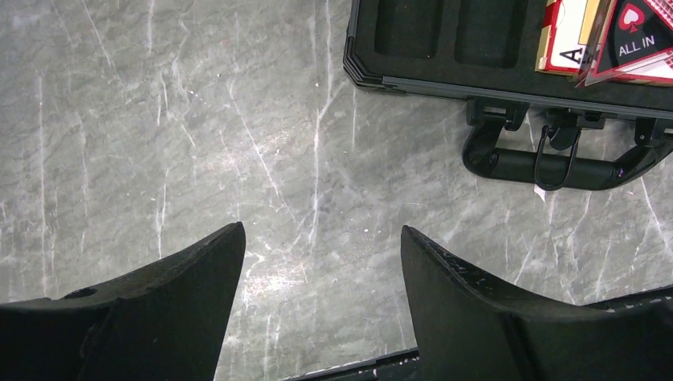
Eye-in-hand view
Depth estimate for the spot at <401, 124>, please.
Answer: 28.1 centimeters from the camera.
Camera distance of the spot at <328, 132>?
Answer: The camera is 28.3 centimeters from the spot at <328, 132>.
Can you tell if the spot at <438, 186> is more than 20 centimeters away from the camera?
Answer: yes
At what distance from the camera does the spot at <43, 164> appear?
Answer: Roughly 29.2 centimeters.
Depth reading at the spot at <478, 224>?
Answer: 29.3 centimeters or so.
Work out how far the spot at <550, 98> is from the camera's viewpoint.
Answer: Looks like 22.1 centimeters.
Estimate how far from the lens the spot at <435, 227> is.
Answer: Estimated at 29.4 centimeters.
